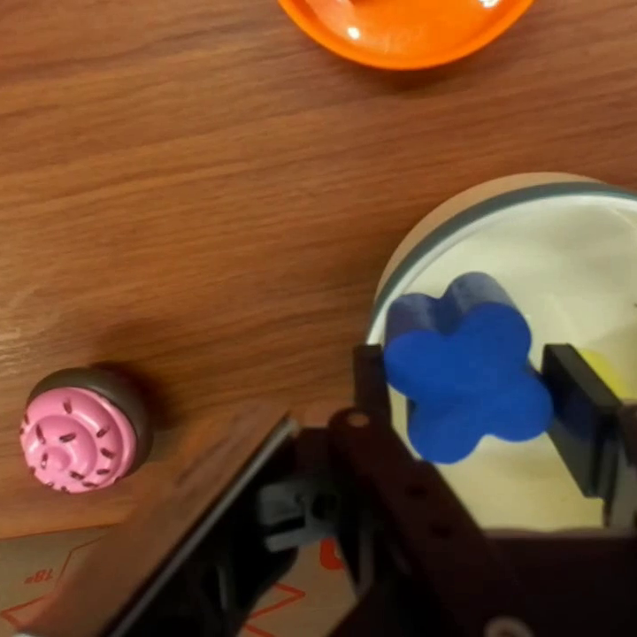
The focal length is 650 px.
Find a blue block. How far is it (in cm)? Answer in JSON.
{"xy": [459, 339], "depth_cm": 15.4}
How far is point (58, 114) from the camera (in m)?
0.24
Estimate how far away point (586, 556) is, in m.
0.09
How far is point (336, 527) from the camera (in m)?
0.12
